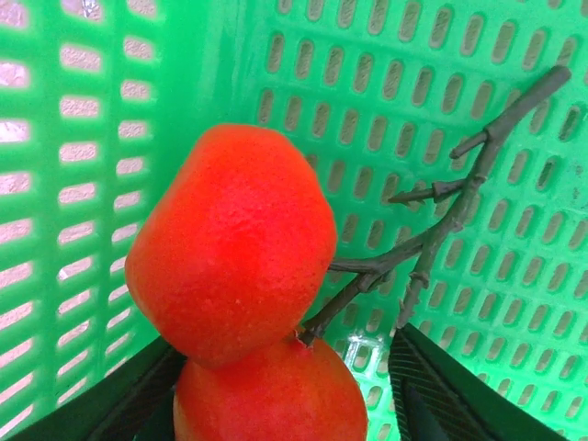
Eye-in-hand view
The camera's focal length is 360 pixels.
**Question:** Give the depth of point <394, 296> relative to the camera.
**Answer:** 0.110 metres.

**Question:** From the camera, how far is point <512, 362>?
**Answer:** 0.114 metres.

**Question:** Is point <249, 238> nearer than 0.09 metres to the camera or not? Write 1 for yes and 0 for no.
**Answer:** 1

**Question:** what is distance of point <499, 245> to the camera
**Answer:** 0.104 metres.

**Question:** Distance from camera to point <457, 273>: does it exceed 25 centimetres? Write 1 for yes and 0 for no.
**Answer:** 0

